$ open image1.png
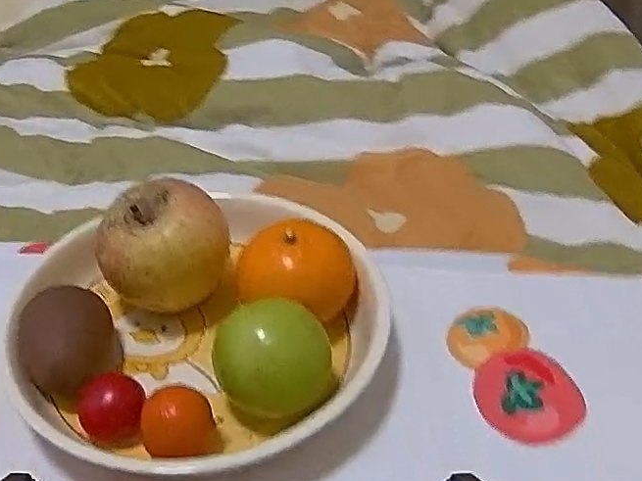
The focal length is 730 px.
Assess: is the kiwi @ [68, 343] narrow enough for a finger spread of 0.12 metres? yes
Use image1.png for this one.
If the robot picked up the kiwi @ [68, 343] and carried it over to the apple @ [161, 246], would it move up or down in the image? up
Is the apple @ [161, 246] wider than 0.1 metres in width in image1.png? no
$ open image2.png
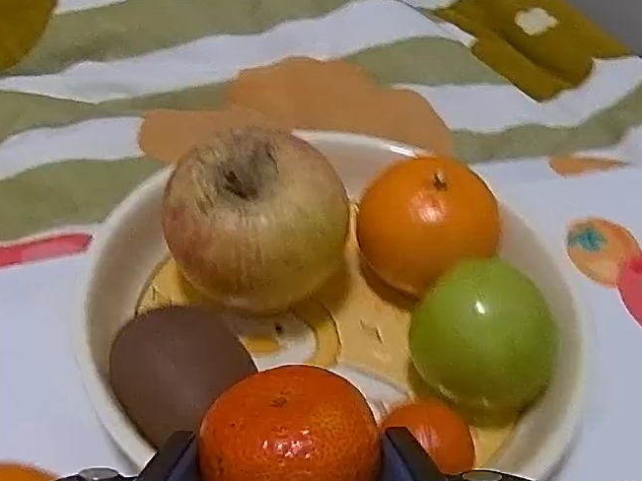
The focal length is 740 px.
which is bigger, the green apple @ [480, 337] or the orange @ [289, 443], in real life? the green apple
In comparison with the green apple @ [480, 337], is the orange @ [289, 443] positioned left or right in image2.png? left
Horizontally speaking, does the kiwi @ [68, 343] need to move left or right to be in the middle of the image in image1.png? right
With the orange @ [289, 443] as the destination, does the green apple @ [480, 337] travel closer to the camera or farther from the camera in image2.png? closer
